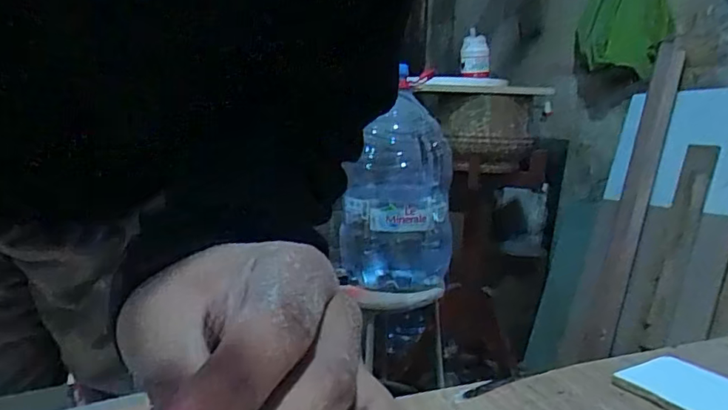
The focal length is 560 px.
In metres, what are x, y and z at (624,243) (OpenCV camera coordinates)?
(0.858, 0.128, 1.849)

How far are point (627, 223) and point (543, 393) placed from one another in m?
1.799

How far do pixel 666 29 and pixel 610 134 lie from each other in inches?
15.65

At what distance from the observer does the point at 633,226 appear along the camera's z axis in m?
1.843

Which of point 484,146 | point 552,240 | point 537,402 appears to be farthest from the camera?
point 552,240

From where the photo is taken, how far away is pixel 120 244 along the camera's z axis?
19.12 inches

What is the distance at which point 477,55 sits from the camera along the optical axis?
1646 millimetres

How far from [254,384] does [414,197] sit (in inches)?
41.42

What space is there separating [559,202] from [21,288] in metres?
2.039

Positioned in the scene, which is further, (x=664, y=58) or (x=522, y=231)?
(x=522, y=231)

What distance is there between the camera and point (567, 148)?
229.3 centimetres

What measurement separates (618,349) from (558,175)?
0.825m

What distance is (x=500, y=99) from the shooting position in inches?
65.56

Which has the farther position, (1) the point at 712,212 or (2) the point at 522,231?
(2) the point at 522,231

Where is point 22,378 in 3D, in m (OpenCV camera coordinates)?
(-0.286, 0.145, 0.469)

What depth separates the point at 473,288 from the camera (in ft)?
5.277

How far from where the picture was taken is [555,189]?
226.4cm

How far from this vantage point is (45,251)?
1.487ft

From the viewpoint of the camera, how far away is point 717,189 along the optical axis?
66.15 inches

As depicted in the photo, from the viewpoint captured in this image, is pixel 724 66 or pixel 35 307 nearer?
pixel 35 307

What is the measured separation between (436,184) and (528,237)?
1.244m

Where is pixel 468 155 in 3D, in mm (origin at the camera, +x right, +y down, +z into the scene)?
(293, -140, 1567)

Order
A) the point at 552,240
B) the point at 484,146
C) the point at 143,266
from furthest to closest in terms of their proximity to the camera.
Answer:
the point at 552,240
the point at 484,146
the point at 143,266
